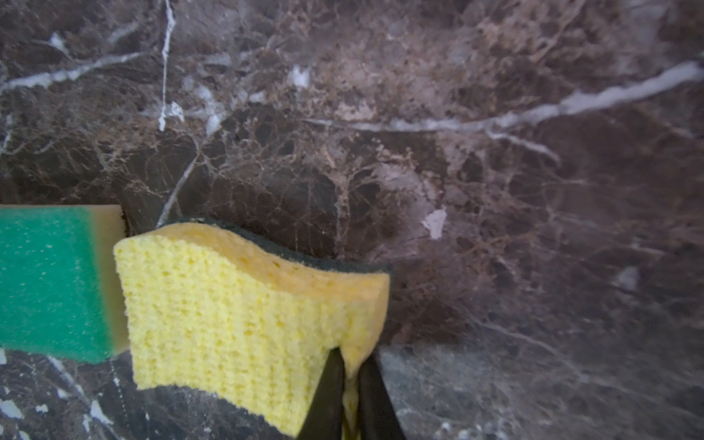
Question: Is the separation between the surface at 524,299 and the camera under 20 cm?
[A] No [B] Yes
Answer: [B]

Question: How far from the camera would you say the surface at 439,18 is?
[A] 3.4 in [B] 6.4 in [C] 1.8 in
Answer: [A]

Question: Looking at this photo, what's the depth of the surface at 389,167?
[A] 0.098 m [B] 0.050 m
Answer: [A]

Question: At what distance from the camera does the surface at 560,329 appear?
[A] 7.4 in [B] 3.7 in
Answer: [B]

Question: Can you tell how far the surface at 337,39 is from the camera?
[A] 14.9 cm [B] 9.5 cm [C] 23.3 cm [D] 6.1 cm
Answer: [B]

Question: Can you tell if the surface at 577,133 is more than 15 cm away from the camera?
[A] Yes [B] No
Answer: [B]

